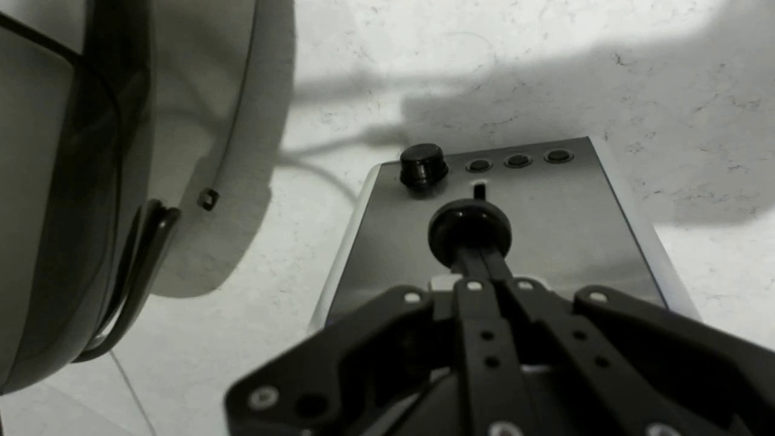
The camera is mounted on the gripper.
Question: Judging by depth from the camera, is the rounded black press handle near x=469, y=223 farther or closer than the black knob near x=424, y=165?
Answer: Closer.

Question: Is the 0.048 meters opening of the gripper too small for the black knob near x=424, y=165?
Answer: No.

